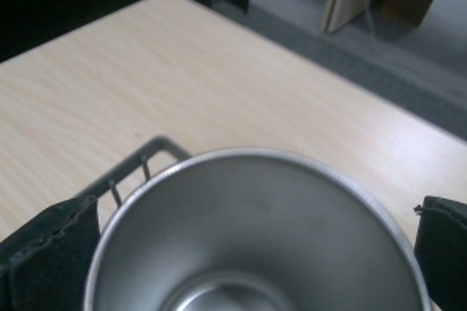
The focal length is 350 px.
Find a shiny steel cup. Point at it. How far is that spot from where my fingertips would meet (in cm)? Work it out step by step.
Where the fingertips would meet: at (252, 204), depth ≈ 11.2 cm
Shiny steel cup: at (254, 278), depth ≈ 10.8 cm
Ahead = object depth − fingertip depth = 10.8 − 11.2 = -0.4 cm
Right of the fingertips ≈ 0.1 cm
Down from the fingertips ≈ 2.3 cm
Total distance = √(ahead² + right² + down²) = √((-0.4)² + 0.1² + 2.3²) = 2.3 cm
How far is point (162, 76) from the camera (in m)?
0.362
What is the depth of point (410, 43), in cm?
154.7
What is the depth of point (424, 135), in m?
0.326
